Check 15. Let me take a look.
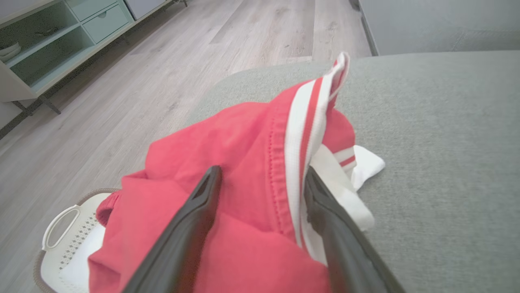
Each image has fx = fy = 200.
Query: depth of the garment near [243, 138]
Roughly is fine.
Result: The distance from the camera to the garment near [243, 138] is 10 cm.
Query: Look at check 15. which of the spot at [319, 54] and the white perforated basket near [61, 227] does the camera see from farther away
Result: Seen from the camera, of the spot at [319, 54] and the white perforated basket near [61, 227] the further one is the spot at [319, 54].
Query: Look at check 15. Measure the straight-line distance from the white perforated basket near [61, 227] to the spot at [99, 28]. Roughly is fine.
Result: Going straight from the white perforated basket near [61, 227] to the spot at [99, 28] covers 150 cm.
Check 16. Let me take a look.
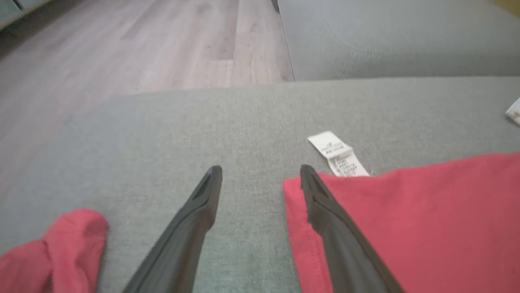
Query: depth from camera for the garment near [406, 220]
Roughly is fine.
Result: The garment near [406, 220] appears at a camera distance of 15 cm.
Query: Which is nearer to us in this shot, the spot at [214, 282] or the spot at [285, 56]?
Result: Between the spot at [214, 282] and the spot at [285, 56], the one closer to the camera is the spot at [214, 282].
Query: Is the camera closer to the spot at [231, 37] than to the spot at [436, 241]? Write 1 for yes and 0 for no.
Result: 0
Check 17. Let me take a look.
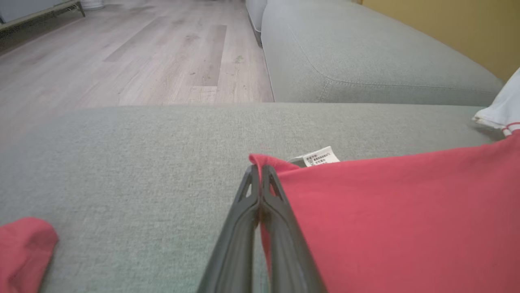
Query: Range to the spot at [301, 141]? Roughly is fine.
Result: The estimated depth of the spot at [301, 141] from the camera is 21 cm.
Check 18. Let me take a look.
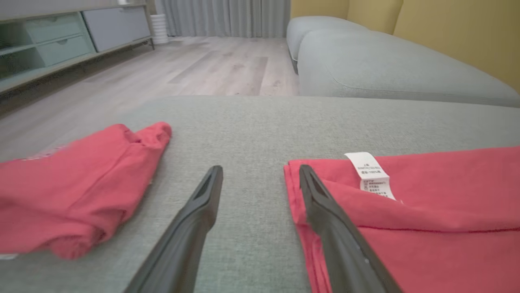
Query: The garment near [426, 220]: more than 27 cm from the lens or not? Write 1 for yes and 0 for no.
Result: 0
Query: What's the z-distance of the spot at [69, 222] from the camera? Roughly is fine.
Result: The range from the camera to the spot at [69, 222] is 12 cm.
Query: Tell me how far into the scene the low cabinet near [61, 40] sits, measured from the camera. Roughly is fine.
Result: The low cabinet near [61, 40] sits 135 cm from the camera.
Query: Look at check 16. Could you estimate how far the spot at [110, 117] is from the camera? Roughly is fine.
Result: Seen from the camera, the spot at [110, 117] lies at a depth of 25 cm.
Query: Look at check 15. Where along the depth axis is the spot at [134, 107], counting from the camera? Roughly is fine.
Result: The depth of the spot at [134, 107] is 106 cm.
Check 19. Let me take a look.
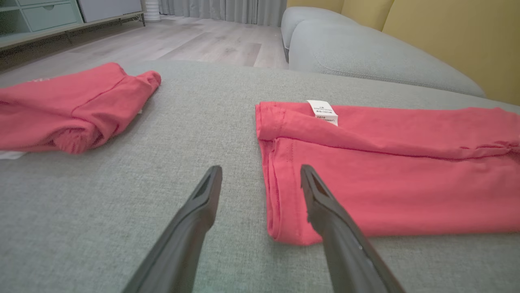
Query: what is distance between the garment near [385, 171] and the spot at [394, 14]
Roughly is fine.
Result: A straight line from the garment near [385, 171] to the spot at [394, 14] would be 156 cm long.
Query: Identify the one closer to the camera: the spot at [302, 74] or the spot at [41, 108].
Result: Weighing the spot at [302, 74] against the spot at [41, 108] for camera distance, the nearer is the spot at [41, 108].
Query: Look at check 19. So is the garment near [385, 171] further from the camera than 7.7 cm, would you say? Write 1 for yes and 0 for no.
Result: 1
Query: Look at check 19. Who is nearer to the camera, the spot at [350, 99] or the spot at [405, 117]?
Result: The spot at [350, 99] and the spot at [405, 117] differ in depth, and the closer of them is the spot at [405, 117].
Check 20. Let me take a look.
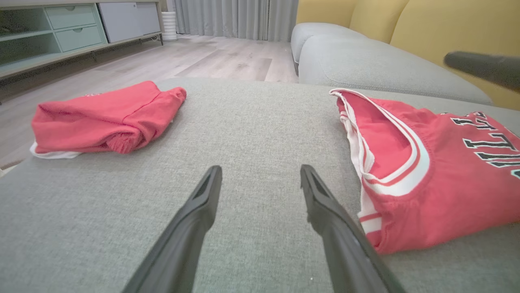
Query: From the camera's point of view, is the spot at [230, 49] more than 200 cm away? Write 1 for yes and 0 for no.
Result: 1
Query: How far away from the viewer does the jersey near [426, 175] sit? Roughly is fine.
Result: The depth of the jersey near [426, 175] is 16 cm.
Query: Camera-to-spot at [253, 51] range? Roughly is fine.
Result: The camera sees the spot at [253, 51] at a depth of 243 cm.
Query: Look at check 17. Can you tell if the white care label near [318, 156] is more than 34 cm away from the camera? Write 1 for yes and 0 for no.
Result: 0
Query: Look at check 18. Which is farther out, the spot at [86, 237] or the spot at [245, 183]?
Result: Of the spot at [86, 237] and the spot at [245, 183], the camera is farther from the spot at [245, 183].
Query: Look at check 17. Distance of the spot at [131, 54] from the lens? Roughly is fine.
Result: Looking through the camera, the spot at [131, 54] is about 126 cm away.
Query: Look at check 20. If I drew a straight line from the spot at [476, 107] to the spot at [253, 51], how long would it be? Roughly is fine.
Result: As the crow flies, the spot at [476, 107] to the spot at [253, 51] is 243 cm.
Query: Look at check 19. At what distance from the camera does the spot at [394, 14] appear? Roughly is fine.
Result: Along the camera's viewing axis, the spot at [394, 14] is 121 cm out.
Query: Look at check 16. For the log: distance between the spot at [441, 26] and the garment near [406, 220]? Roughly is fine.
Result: distance from the spot at [441, 26] to the garment near [406, 220] is roughly 51 cm
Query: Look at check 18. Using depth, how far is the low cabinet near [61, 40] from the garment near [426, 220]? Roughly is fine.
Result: The vector from the low cabinet near [61, 40] to the garment near [426, 220] has a length of 216 cm.
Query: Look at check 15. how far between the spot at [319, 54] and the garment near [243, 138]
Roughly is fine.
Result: The distance from the spot at [319, 54] to the garment near [243, 138] is 112 cm.
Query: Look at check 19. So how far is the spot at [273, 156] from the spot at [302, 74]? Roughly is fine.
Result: The real-world distance between the spot at [273, 156] and the spot at [302, 74] is approximately 25 cm.
